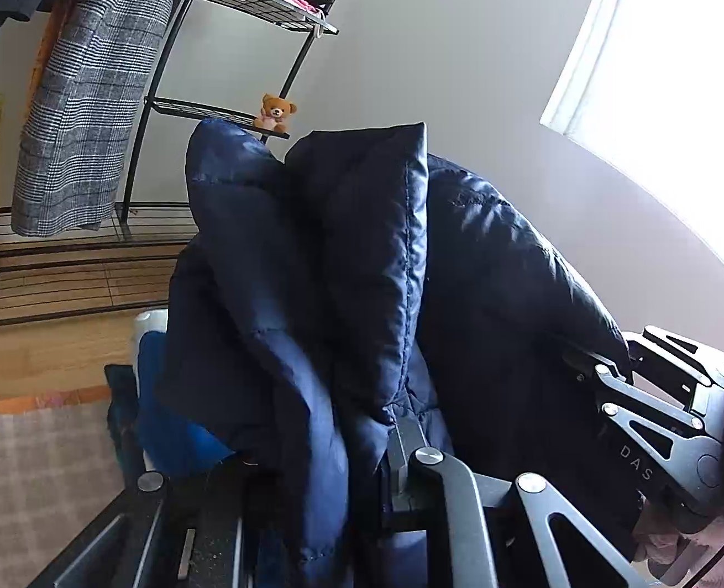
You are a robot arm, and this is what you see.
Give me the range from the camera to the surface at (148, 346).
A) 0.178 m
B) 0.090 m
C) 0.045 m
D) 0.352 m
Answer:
A)
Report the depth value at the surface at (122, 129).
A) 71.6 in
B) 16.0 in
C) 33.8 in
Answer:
B)
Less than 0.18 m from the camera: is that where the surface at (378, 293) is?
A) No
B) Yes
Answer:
B)
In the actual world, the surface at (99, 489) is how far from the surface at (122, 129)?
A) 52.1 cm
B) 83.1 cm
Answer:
A)
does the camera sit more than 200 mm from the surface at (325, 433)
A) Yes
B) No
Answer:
B)
